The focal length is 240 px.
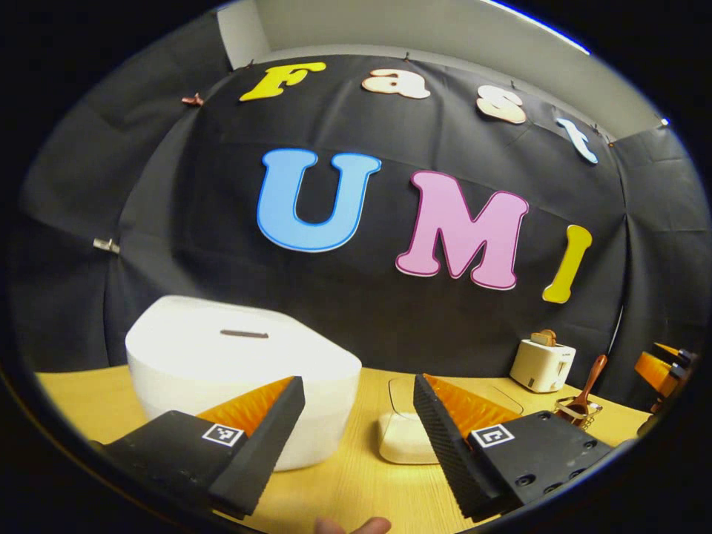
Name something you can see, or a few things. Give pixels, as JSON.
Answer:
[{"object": "wooden table", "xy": [361, 475]}, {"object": "white rice cooker", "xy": [242, 371]}]

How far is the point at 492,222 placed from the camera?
552 millimetres

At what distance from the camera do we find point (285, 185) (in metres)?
0.592

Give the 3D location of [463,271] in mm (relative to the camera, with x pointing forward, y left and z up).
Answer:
(571, -280, -11)

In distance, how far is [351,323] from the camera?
0.611 meters

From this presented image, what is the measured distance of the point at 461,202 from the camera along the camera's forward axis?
55.7 centimetres

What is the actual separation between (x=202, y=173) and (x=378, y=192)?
1.928 feet

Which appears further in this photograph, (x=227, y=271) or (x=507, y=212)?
(x=227, y=271)

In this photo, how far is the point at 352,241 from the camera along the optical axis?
590mm

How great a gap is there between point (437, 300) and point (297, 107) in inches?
31.71

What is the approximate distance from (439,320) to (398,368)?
199 millimetres

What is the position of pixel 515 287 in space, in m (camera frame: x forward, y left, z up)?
(0.566, -0.453, -0.064)

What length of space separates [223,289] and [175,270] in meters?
0.214

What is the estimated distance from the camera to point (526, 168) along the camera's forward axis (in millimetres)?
535

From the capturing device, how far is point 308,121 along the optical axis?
1.943ft

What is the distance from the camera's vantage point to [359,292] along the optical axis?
601mm
